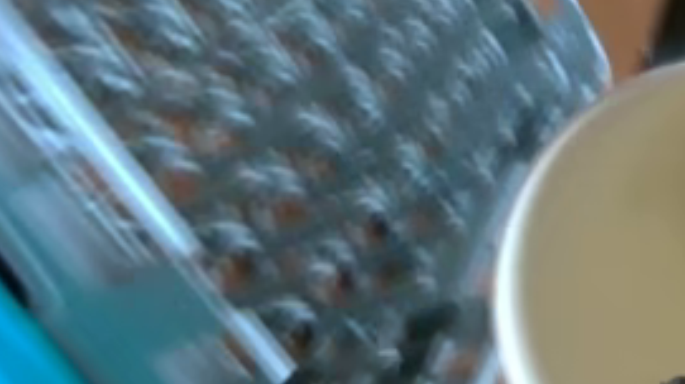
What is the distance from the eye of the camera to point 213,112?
459mm

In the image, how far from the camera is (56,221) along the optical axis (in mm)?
337

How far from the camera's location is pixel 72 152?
1.051 feet

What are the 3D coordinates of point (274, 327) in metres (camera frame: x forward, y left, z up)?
(0.443, 0.032, -0.069)

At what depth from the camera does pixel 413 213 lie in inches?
21.47

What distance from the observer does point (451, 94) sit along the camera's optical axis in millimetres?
610

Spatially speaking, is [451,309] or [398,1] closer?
[451,309]

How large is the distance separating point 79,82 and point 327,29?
0.177 m

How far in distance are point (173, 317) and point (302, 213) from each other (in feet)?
0.503

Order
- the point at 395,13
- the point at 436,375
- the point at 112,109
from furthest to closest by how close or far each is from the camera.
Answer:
the point at 395,13 → the point at 436,375 → the point at 112,109

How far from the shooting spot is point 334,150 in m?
0.513

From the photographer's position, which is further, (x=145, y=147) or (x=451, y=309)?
(x=451, y=309)

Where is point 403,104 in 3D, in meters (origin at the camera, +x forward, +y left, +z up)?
(0.568, -0.043, 0.060)

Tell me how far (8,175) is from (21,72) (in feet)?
0.170

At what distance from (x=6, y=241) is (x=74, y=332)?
0.046 meters

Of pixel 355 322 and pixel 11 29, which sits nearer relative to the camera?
pixel 11 29

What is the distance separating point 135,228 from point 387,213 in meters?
0.230

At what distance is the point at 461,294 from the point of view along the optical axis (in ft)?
1.656

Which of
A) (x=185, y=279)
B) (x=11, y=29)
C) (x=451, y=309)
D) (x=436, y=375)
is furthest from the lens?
(x=451, y=309)

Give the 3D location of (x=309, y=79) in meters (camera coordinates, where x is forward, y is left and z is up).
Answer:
(0.515, 0.019, 0.070)

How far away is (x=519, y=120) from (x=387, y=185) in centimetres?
16.7

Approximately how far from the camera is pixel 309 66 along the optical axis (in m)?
0.518

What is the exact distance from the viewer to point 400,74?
57.5 cm
